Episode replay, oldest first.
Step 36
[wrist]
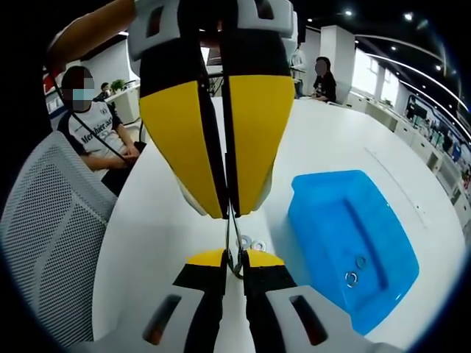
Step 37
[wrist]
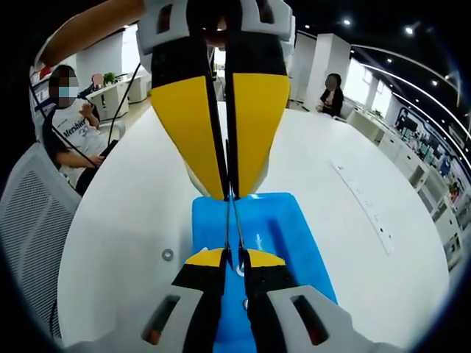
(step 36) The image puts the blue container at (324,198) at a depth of 18.0cm.
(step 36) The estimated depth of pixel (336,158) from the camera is 27.7cm.
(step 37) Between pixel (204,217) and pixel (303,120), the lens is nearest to pixel (204,217).
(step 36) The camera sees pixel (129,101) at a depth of 230.2cm.
